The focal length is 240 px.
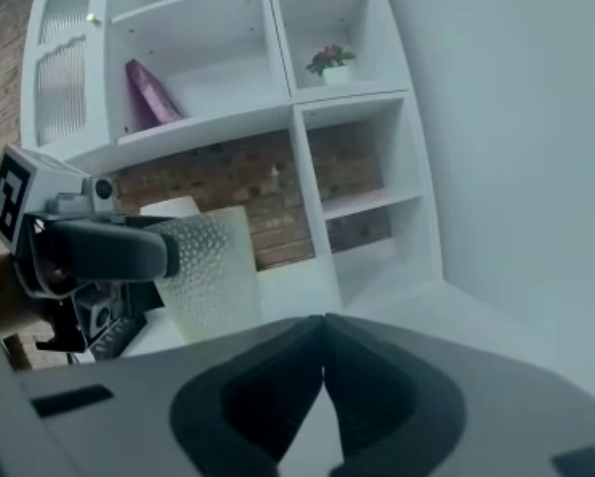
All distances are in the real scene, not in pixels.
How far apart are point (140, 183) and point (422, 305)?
3.013 feet

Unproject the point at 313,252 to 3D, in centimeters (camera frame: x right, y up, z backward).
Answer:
(5.6, -5.2, -85.4)

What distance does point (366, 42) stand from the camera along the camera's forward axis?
1.750 feet

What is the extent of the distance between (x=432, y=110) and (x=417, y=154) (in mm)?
250

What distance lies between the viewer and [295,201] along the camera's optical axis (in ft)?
2.666

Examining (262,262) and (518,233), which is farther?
(262,262)

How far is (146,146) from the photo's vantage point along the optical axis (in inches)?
20.50

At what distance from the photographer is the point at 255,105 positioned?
45.4 centimetres

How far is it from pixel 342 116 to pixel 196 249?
580mm

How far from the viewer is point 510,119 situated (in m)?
0.361

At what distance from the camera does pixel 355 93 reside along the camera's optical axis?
462mm

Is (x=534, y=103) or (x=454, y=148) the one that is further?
(x=454, y=148)

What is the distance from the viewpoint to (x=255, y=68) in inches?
24.86

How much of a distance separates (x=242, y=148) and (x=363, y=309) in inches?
23.75

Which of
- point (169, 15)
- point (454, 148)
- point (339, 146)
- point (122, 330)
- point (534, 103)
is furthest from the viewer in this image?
point (339, 146)

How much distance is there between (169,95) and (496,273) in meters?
1.084

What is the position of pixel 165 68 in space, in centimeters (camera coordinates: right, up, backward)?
(-42.8, 50.9, -60.4)

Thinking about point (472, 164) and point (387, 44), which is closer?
point (387, 44)

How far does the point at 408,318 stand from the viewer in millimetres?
495

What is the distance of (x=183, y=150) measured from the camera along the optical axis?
0.665m

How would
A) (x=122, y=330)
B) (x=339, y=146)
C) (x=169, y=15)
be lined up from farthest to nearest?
1. (x=339, y=146)
2. (x=122, y=330)
3. (x=169, y=15)

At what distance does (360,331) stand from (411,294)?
22.07 inches

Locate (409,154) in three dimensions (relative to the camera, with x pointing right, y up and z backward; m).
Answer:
(0.277, 0.203, -0.533)
